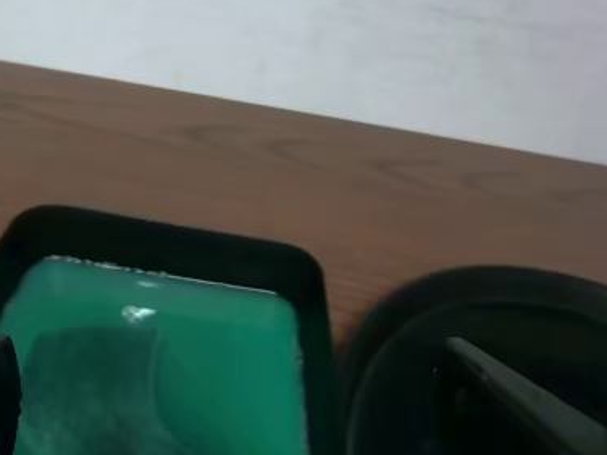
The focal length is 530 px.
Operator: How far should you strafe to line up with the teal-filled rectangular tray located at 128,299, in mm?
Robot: 60mm to the left.
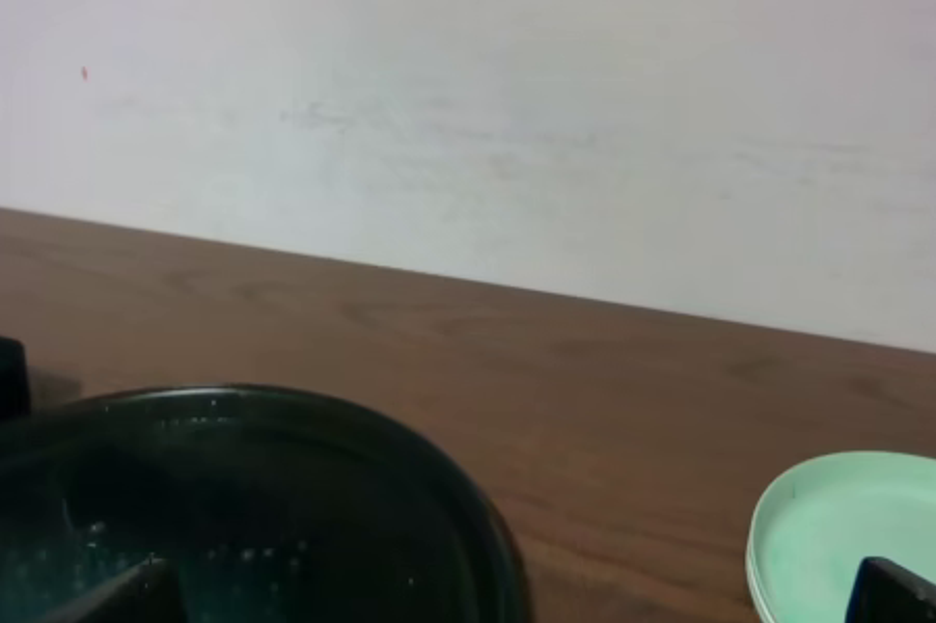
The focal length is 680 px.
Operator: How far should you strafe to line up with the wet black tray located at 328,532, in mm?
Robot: 91mm to the left.
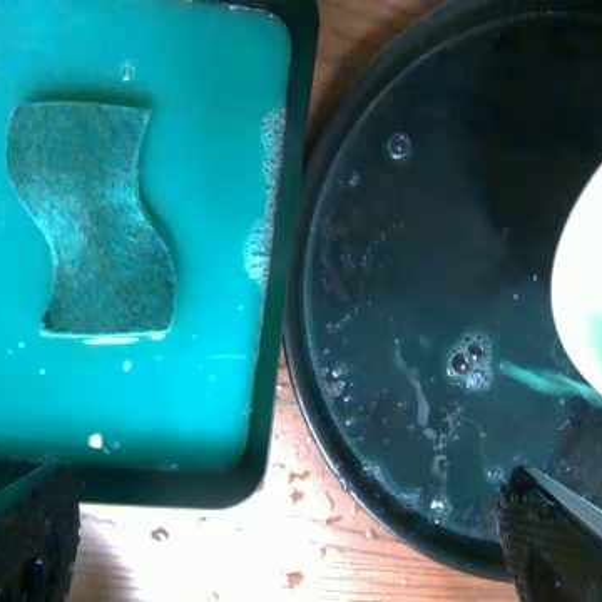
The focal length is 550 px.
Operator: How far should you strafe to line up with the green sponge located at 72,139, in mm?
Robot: 109mm to the left.
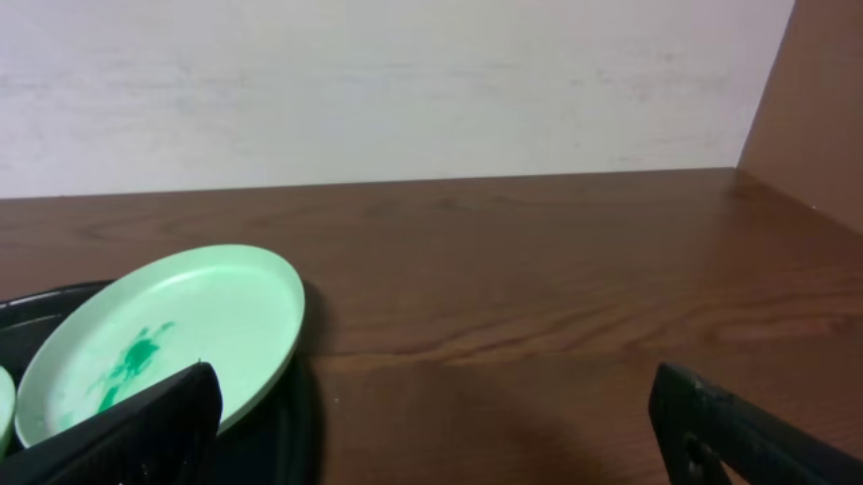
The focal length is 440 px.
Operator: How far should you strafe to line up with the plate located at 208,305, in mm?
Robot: 174mm to the left.
